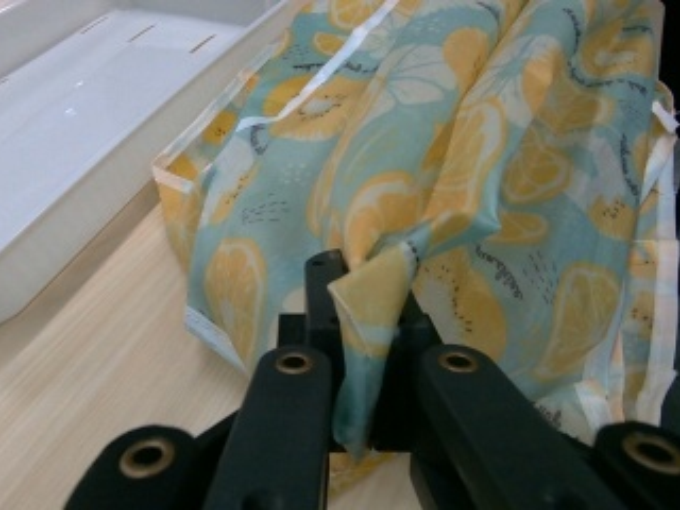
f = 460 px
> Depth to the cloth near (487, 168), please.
9.5 cm
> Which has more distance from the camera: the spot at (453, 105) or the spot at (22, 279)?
the spot at (22, 279)
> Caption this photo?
Robot gripper pinching fruit-print fabric
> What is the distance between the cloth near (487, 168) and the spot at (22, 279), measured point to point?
20.0 cm
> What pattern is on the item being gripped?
It has yellow-orange citrus slices and other fruit shapes on a light blue-green background.
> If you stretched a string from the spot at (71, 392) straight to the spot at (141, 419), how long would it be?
3.4 cm
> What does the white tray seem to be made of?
Plastic
